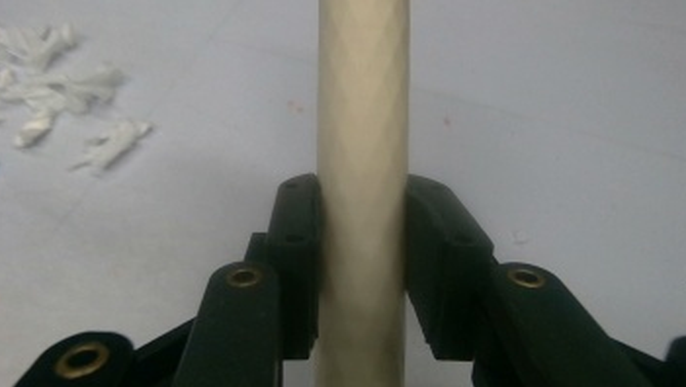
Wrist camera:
Checking: how far is point x=55, y=79 from point x=382, y=335?
A: 417 mm B: 211 mm
B
Measure how far point x=612, y=157 and point x=417, y=38 are from each other.
A: 13 mm B: 27 mm C: 56 mm D: 116 mm
D
Can you tell how far point x=511, y=229 is from the camera?
A: 39 mm B: 83 mm C: 176 mm
C
Straight-line distance, point x=450, y=65 to point x=511, y=229?
A: 215 mm B: 99 mm
B
Is the distance from the camera to point x=382, y=335 smaller than the distance from the camera to point x=20, y=40?
A: No B: Yes
B
depth from camera for point x=612, y=157
A: 46 mm B: 202 mm C: 22 mm D: 97 mm
B
Looking at this photo, what's the depth of point x=450, y=65?
A: 230 mm B: 537 mm C: 351 mm
A
What distance separates point x=417, y=38 from the camera?
A: 241 mm B: 486 mm
A
